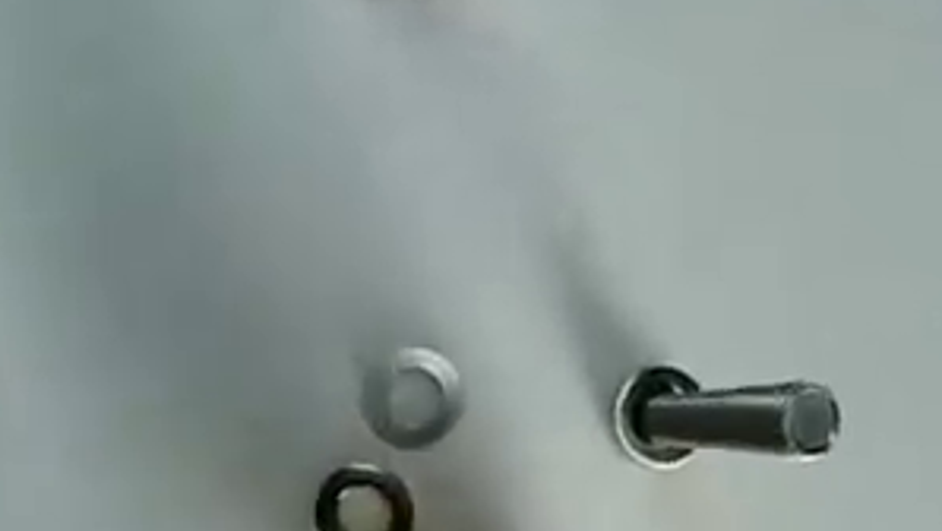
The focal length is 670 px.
Query: Would the small metal washer near <409, 368> go between two walls 4cm apart? Yes or no?
Result: yes
Query: What's the distance to the small metal washer near <409, 368> from the camera position, in centimeters? Tell me briefly.
Result: About 12.9cm from the camera.
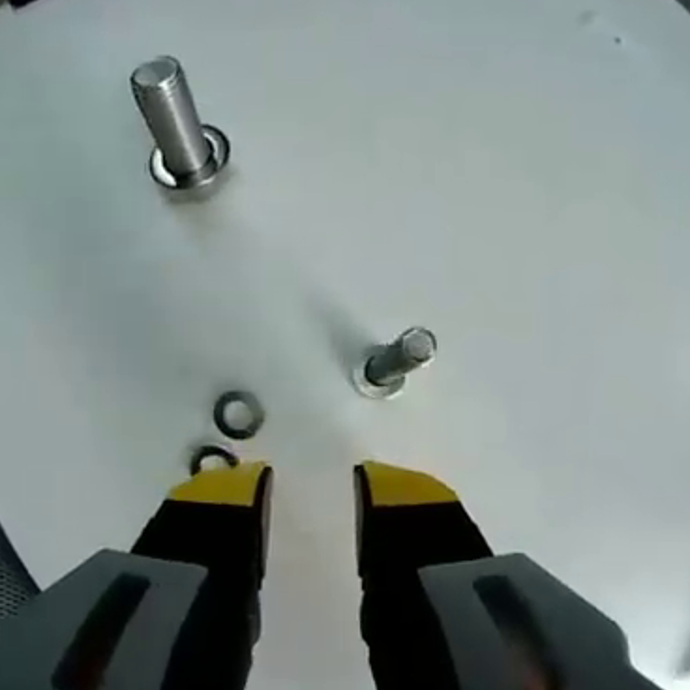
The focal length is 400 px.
Query: What's the distance to the small metal washer near <225, 398> from the camera position, in centimeters? Tell me briefly.
Result: About 14.5cm from the camera.
